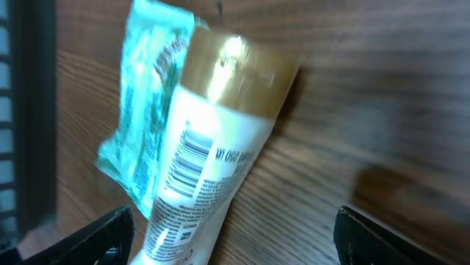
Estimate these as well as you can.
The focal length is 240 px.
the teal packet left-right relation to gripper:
Left
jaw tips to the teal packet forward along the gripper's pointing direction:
0.07 m
